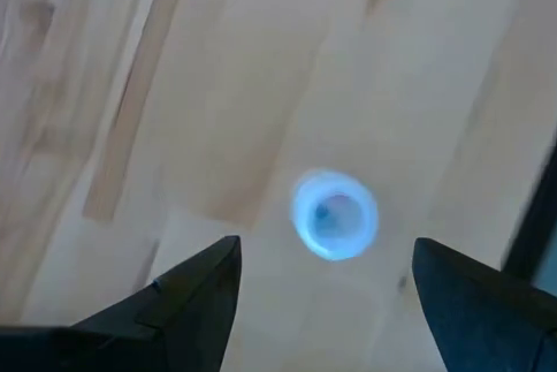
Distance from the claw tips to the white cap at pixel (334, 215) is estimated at 0.109 m.
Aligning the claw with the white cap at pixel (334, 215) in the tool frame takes 0.009 m to the right and 0.033 m down.
